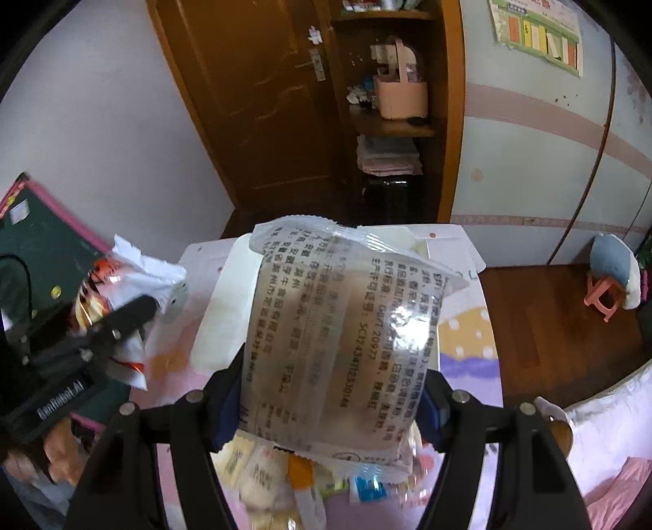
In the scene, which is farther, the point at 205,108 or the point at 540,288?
the point at 205,108

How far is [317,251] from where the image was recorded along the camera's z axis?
0.089 metres

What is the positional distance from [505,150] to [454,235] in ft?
1.750

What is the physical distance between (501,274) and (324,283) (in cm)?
137.6

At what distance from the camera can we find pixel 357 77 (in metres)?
0.934

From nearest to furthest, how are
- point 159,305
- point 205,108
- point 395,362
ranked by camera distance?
point 395,362 → point 159,305 → point 205,108

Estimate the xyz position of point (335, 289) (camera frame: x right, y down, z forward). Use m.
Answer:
(0.003, 0.003, 0.085)

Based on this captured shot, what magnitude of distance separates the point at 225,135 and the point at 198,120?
20.6 centimetres

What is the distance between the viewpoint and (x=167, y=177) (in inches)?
40.07

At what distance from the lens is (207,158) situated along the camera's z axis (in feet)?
4.371

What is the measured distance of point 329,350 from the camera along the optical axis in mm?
81

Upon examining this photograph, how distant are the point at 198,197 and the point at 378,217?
1.052 meters

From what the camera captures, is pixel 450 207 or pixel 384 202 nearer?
pixel 450 207

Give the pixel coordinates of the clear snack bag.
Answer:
(334,343)

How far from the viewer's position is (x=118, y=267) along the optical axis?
11.8 centimetres

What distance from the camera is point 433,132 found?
26.36 inches

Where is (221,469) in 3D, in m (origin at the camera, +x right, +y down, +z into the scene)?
(-0.141, 0.253, 0.240)

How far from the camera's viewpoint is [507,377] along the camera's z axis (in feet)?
2.646
